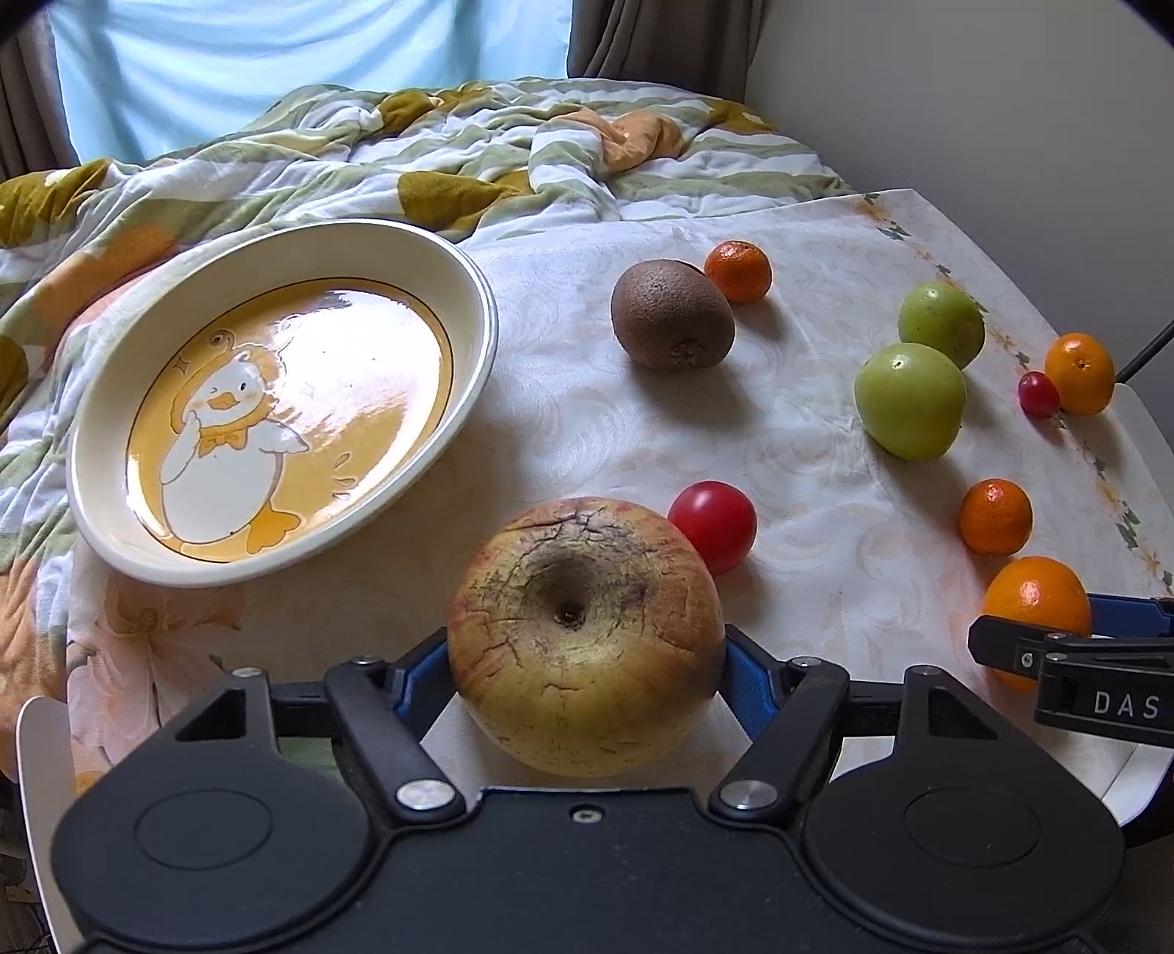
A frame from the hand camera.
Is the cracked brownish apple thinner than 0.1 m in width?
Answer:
yes
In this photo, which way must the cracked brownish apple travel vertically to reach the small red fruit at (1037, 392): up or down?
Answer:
up
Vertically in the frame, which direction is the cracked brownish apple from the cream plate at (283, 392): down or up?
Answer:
down
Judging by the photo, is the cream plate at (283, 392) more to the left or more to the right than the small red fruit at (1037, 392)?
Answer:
left
